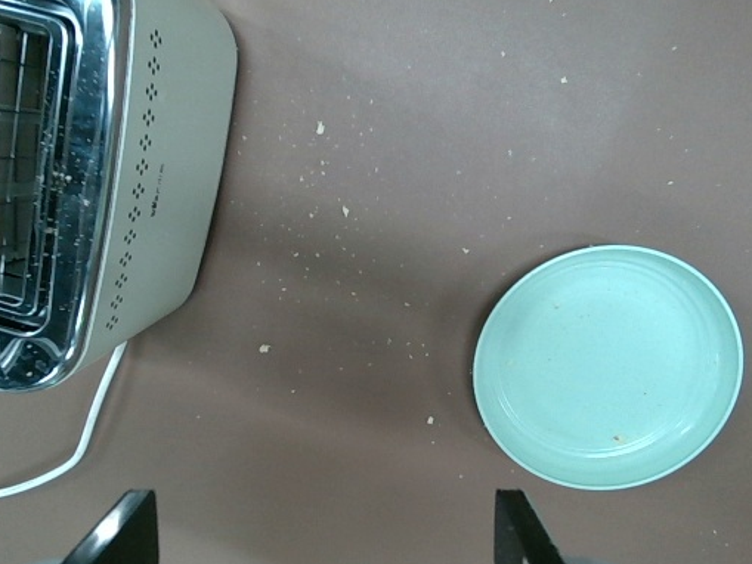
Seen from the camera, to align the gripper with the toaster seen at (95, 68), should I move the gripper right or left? Left.
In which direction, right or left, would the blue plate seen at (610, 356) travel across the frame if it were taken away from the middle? Right.
